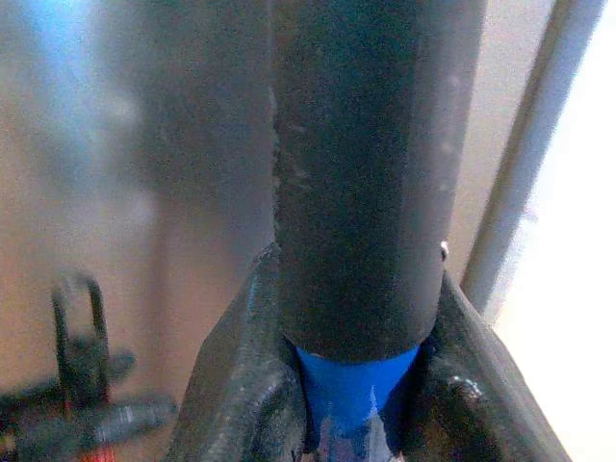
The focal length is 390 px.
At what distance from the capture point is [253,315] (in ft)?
0.212

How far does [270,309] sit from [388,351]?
0.020m

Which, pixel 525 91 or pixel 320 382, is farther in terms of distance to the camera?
pixel 525 91

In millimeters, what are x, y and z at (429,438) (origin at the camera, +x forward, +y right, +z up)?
(64, 20, -35)

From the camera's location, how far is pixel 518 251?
539 millimetres

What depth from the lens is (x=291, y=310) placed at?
6.1 centimetres

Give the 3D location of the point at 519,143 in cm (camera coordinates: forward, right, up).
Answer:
(44.6, 24.1, 9.4)

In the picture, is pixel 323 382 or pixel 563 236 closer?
pixel 323 382

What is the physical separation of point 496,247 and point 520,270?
0.188ft

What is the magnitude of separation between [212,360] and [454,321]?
41 mm

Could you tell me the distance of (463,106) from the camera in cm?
6.3

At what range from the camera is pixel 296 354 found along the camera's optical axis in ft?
0.203

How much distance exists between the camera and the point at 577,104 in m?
0.442

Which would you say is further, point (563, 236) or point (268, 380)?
point (563, 236)

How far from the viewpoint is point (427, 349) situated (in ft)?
0.209

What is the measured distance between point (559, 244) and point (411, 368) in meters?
0.506

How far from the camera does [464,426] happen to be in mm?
57

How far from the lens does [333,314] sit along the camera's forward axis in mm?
56

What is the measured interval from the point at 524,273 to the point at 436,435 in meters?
0.547

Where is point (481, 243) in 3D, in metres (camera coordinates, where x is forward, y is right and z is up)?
(0.497, 0.221, -0.021)

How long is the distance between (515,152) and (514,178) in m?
0.036
